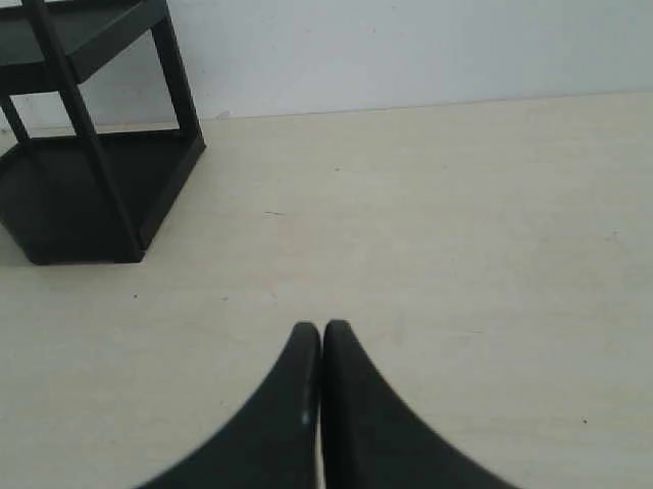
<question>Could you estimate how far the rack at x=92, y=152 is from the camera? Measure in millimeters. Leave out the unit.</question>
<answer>395</answer>
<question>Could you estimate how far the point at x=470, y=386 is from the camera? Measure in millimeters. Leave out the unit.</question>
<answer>312</answer>
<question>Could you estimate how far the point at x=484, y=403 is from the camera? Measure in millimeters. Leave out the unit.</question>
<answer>302</answer>
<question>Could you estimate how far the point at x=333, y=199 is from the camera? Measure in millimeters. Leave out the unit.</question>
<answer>507</answer>
